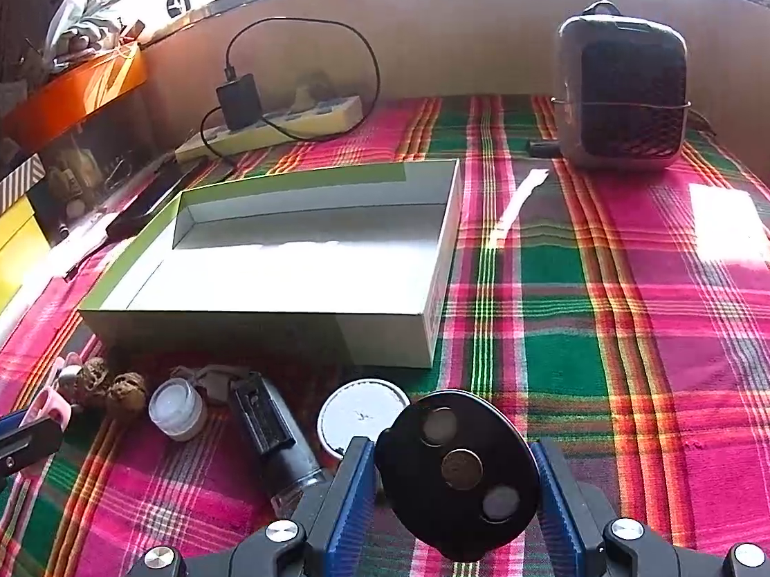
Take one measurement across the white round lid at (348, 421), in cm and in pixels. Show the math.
Actual size ≈ 3.3 cm
Opposite edges: (323, 446), (390, 382)
Size in pixels = √((390 - 323)² + (446 - 382)²) = 93 px
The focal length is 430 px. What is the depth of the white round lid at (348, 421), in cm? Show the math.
Depth = focal length × actual size / size in pixels = 430 × 3.3 / 93 = 15.3 cm
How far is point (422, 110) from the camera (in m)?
0.46
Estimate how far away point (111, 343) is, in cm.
22.5
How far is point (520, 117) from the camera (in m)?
0.42
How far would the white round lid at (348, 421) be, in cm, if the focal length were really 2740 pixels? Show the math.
Depth = focal length × actual size / size in pixels = 2740 × 3.3 / 93 = 97.2 cm
